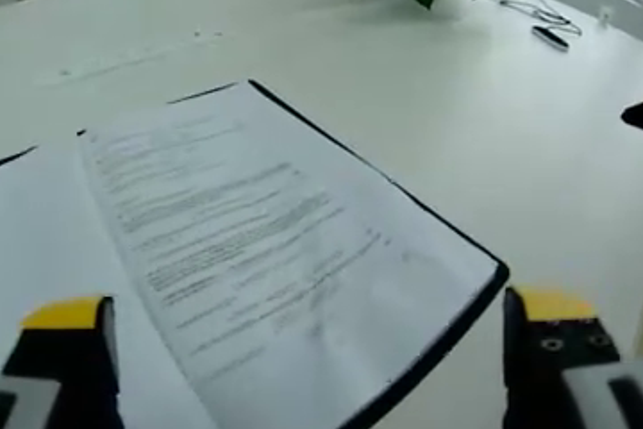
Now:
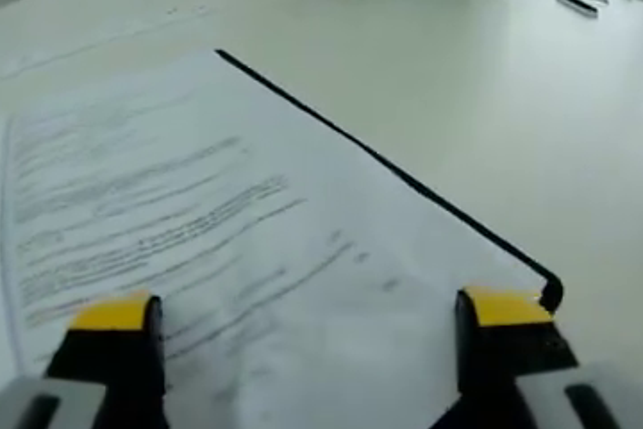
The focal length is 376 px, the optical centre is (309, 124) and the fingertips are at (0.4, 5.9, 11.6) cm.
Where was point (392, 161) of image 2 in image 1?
[400, 183]
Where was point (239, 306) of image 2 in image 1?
[313, 277]
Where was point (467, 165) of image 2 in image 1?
[451, 179]
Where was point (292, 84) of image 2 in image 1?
[313, 112]
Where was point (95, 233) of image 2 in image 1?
[199, 233]
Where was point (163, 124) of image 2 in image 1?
[226, 149]
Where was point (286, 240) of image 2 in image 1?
[340, 235]
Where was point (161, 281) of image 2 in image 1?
[257, 263]
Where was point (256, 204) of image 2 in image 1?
[314, 211]
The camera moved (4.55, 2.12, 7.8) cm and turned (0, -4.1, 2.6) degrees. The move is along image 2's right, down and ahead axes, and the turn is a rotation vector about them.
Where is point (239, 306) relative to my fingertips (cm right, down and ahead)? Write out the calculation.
Same point in image 1: (313, 277)
Lens distortion: too large to triangulate
Depth: about 11.7 cm
Right of the camera: about -2.4 cm
Down from the camera: about 6.2 cm
From the fingertips = (right, down, depth) - fingertips = (-2.4, 6.2, 11.7) - (0.4, 5.9, 11.6) = (-2.8, 0.3, 0.1) cm
Would closing now pinch that exact spot? maybe
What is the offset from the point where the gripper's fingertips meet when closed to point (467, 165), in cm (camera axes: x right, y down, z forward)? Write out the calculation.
Same point in image 1: (451, 179)
Lens distortion: too large to triangulate
Depth: about 19.9 cm
Right of the camera: about 8.9 cm
Down from the camera: about 2.3 cm
From the fingertips = (right, down, depth) - fingertips = (8.9, 2.3, 19.9) - (0.4, 5.9, 11.6) = (8.5, -3.6, 8.3) cm
Would closing now pinch that exact spot? no
